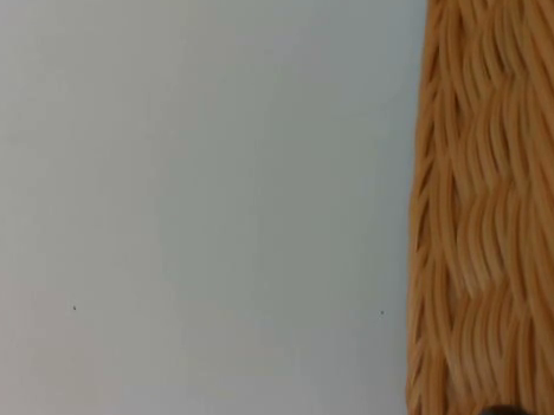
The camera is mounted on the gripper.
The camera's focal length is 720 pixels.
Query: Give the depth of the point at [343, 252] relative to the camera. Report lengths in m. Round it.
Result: 0.30
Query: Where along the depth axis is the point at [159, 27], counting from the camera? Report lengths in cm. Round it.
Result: 28
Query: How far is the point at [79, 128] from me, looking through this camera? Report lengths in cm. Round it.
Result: 26
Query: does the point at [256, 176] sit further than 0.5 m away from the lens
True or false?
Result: False.
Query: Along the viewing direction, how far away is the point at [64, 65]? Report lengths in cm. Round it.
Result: 26
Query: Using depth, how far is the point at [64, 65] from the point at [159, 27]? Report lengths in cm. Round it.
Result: 4
